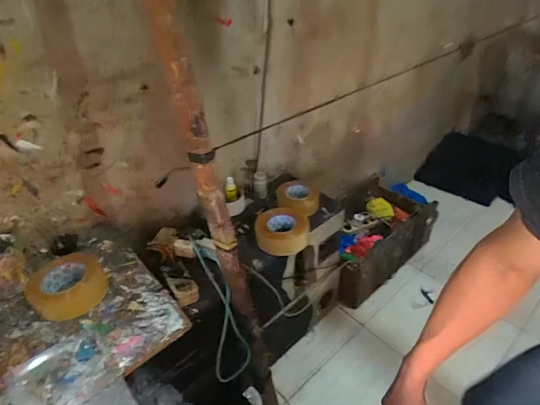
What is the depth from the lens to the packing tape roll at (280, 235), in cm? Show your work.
Edge pixels: (254, 231), (309, 231)
Real span across the view ~ 15.5 cm
Span in pixels = 309 - 254 = 55 px
Focal length ~ 360 px
Distance = focal length * real span / span in pixels = 360 * 15.5 / 55 = 101.5 cm
